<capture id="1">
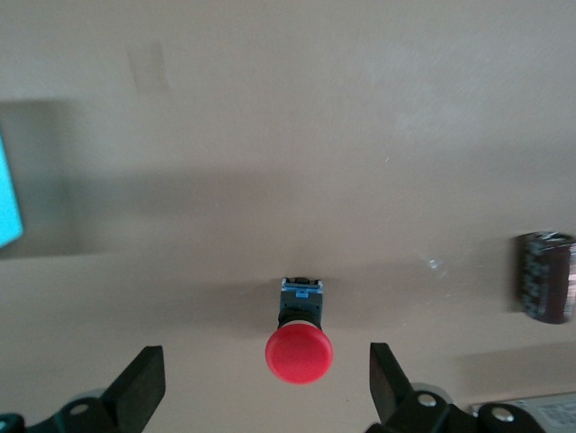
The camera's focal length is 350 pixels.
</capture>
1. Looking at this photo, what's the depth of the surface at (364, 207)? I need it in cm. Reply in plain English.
In camera coordinates, the surface at (364, 207) has a depth of 25.3 cm.
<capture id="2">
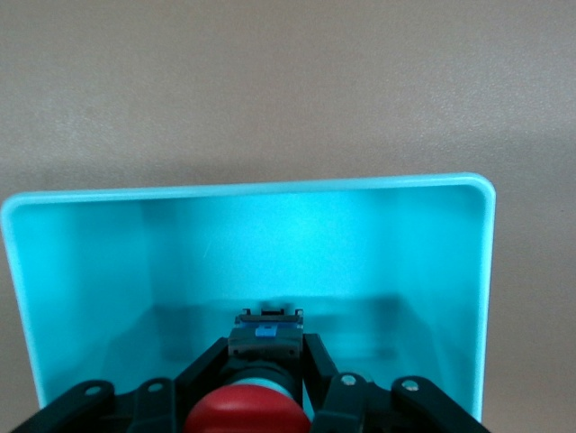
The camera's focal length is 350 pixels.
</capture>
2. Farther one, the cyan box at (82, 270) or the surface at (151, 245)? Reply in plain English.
Checking the cyan box at (82, 270) against the surface at (151, 245), the farther from the camera turns out to be the surface at (151, 245).
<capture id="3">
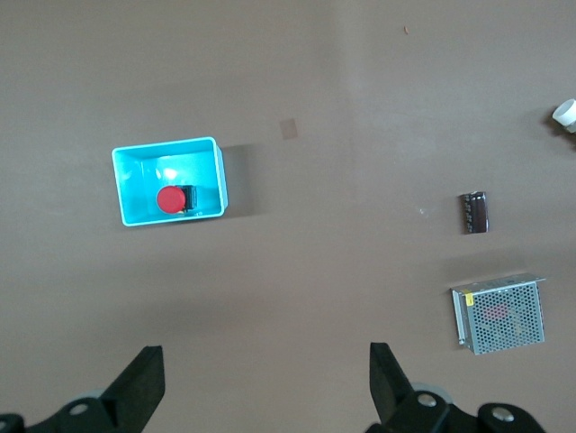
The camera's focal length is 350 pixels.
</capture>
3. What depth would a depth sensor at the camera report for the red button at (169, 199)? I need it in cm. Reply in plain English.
The distance between the camera and the red button at (169, 199) comes out to 47.5 cm.
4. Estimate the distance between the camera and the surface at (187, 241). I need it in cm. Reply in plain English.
The estimated depth of the surface at (187, 241) from the camera is 55.6 cm.
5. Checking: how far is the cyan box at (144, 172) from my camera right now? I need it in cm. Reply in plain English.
The distance from the camera to the cyan box at (144, 172) is 54.3 cm.
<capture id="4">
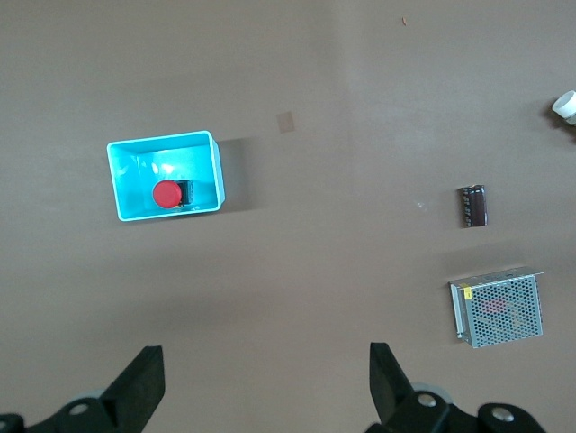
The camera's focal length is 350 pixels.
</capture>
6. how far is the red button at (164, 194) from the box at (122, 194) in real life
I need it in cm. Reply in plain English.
A straight line from the box at (122, 194) to the red button at (164, 194) would be 6.9 cm long.
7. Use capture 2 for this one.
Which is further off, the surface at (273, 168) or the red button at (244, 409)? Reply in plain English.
Of the surface at (273, 168) and the red button at (244, 409), the one sitting further away is the surface at (273, 168).
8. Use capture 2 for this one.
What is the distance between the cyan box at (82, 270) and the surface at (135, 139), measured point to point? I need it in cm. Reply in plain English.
Straight-line distance, the cyan box at (82, 270) to the surface at (135, 139): 6.7 cm.
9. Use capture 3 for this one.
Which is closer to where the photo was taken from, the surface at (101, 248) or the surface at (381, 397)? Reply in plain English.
Of the surface at (101, 248) and the surface at (381, 397), the one in front from the camera's view is the surface at (381, 397).
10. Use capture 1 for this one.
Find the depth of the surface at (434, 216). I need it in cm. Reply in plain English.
The estimated depth of the surface at (434, 216) from the camera is 25.5 cm.
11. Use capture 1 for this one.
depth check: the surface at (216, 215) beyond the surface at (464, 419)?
yes
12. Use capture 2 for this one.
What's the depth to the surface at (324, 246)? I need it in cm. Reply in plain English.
In camera coordinates, the surface at (324, 246) has a depth of 17.1 cm.
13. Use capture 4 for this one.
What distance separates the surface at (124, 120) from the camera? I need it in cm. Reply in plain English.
Relative to the camera, the surface at (124, 120) sits at a depth of 53.4 cm.
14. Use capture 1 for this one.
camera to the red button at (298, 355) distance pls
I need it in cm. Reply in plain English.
The red button at (298, 355) appears at a camera distance of 19.7 cm.
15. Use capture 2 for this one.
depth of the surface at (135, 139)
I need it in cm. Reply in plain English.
Looking through the camera, the surface at (135, 139) is about 16.4 cm away.
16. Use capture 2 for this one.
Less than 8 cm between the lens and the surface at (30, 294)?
no
